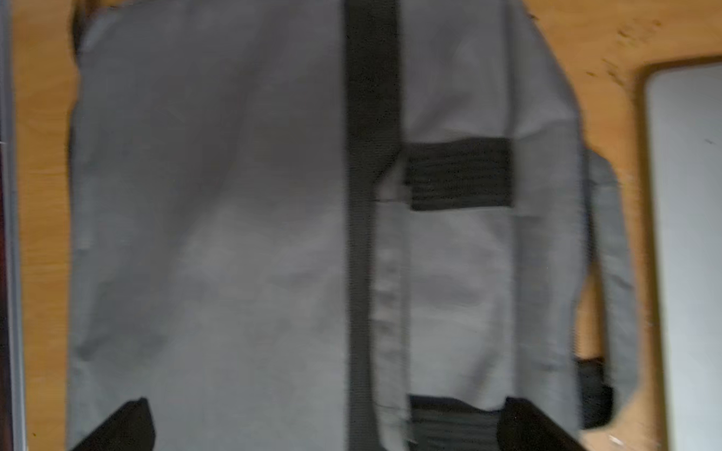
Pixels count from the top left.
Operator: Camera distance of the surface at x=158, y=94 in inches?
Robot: 8.7 in.
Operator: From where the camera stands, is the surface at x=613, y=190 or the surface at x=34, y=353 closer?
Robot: The surface at x=613, y=190.
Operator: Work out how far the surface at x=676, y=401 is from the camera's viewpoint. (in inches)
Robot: 9.3 in.
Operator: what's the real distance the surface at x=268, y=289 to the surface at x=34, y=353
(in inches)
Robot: 11.5 in.
